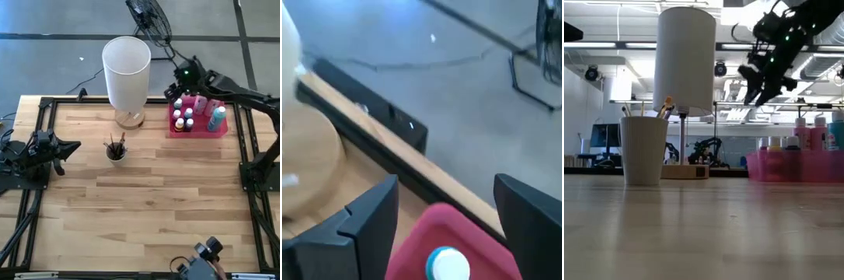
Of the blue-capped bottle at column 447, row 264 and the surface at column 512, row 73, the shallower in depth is the blue-capped bottle at column 447, row 264.
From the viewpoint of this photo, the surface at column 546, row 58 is 1.35 m away.
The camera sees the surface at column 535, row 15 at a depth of 1.84 m.
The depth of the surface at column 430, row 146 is 1.30 m.
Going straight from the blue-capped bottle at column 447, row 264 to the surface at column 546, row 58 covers 1.44 m.
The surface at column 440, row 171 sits 0.32 m from the camera.
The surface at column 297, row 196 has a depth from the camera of 0.27 m.
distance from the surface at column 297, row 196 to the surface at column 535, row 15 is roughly 2.10 m
